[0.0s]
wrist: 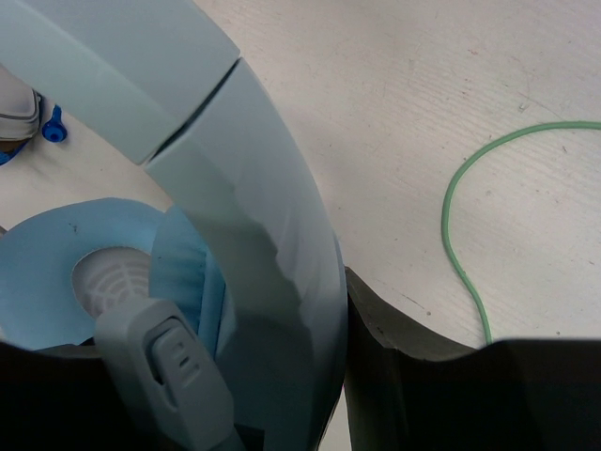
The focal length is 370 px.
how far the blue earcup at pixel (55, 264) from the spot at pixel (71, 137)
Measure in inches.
approx. 7.4 inches

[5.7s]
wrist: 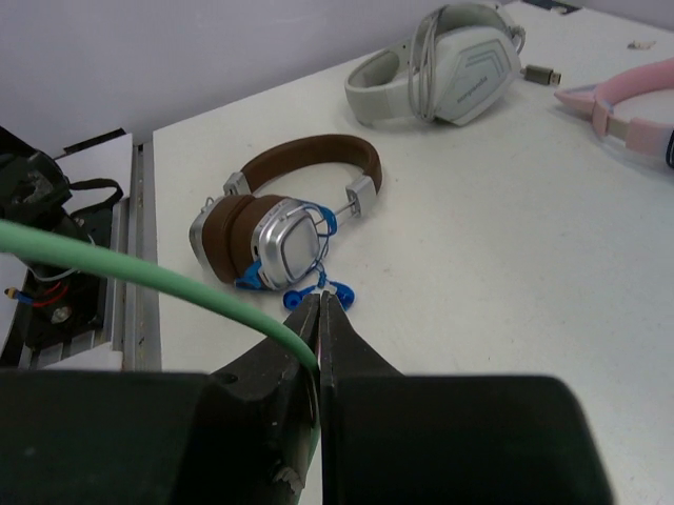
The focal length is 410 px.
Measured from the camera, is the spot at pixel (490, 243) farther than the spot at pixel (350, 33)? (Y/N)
N

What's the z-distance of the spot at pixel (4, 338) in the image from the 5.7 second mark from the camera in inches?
approx. 15.9 inches

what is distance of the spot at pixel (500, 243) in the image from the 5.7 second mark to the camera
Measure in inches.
approx. 13.9 inches

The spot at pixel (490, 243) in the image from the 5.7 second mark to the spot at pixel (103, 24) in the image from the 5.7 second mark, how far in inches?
approx. 23.5 inches

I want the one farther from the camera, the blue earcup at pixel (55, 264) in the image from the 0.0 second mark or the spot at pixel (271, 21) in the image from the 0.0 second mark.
the spot at pixel (271, 21) in the image from the 0.0 second mark

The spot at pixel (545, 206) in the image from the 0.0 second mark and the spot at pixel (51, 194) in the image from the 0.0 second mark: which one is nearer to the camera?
the spot at pixel (545, 206) in the image from the 0.0 second mark

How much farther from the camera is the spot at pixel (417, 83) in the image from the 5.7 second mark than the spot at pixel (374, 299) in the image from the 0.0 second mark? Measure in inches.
13.2 inches

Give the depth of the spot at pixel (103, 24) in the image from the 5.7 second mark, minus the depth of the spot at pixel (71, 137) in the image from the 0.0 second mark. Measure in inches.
10.6 inches

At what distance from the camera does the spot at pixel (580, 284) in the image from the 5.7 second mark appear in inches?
approx. 12.2 inches

